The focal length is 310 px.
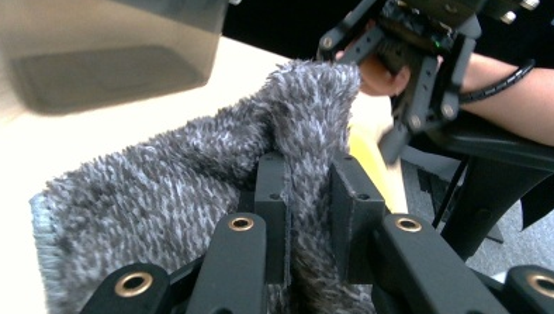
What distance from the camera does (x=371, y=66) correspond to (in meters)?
0.233

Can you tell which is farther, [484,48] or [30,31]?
[484,48]

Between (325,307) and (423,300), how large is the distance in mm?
49

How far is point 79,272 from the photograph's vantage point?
93 millimetres

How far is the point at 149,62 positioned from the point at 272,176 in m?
0.272

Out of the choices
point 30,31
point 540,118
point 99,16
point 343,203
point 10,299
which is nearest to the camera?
point 343,203

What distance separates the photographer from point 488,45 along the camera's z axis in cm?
101.9

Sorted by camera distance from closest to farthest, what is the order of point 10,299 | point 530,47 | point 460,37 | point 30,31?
point 10,299 → point 460,37 → point 30,31 → point 530,47

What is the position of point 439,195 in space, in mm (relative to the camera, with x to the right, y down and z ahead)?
(772, 181, 1443)

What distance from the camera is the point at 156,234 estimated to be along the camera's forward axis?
95 millimetres

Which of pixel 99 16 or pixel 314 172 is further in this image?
pixel 99 16

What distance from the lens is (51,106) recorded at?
0.896 ft

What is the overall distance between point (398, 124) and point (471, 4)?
0.079 m

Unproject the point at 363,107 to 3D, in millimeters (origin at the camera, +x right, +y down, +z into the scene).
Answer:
(125, -71, 442)

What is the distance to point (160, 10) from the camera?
277 millimetres

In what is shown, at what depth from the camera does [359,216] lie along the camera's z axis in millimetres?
75

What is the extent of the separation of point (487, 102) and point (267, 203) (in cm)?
35.5

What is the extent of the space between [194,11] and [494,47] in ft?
3.628

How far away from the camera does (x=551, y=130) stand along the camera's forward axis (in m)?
0.342

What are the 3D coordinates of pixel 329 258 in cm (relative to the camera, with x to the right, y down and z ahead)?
(1.6, 3.0, 9.2)

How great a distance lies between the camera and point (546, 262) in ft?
4.072

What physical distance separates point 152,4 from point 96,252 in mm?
244

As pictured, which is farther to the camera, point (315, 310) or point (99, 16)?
point (99, 16)
